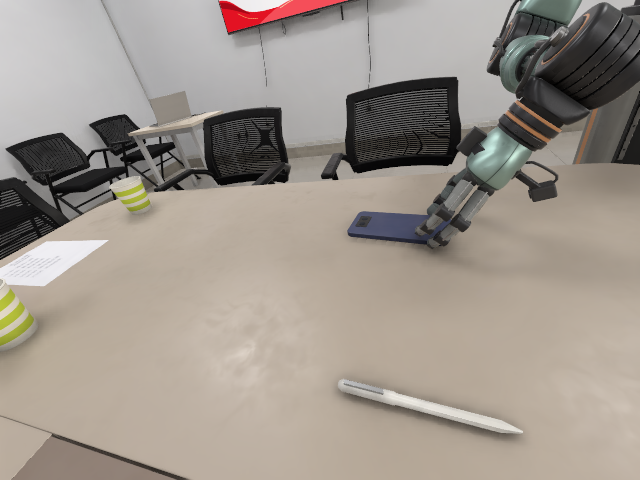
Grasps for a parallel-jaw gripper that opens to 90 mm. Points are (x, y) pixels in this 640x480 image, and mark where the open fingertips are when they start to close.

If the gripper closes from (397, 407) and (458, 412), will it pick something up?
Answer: No

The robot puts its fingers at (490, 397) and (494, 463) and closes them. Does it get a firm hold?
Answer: No

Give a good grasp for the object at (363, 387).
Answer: [[419, 428], [421, 390]]

